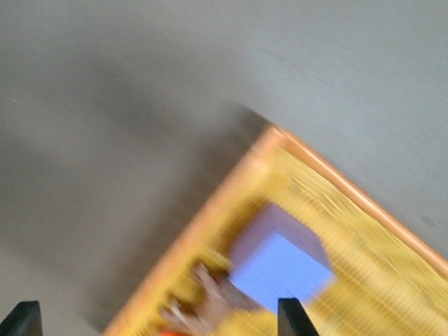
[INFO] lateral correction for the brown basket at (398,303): Right.
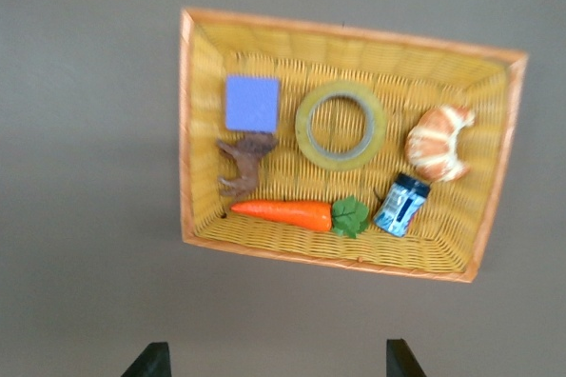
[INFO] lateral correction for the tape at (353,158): Right.
